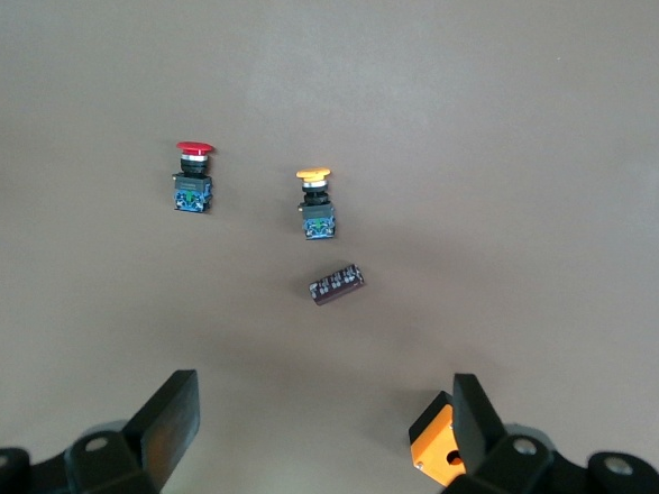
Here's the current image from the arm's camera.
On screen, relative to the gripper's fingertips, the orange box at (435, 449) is lower.
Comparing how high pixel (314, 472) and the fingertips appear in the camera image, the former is lower.
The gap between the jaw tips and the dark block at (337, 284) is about 35.5 cm.
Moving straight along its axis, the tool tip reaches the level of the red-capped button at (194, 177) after 34.4 cm.
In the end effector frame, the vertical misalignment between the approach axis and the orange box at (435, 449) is 24.0 cm down.
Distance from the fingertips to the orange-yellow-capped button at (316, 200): 34.8 cm.
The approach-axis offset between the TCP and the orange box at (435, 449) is 31.5 cm.
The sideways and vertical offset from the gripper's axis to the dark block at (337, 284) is 1.1 cm left and 5.1 cm down.
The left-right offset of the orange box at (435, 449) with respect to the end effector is 10.3 cm right.
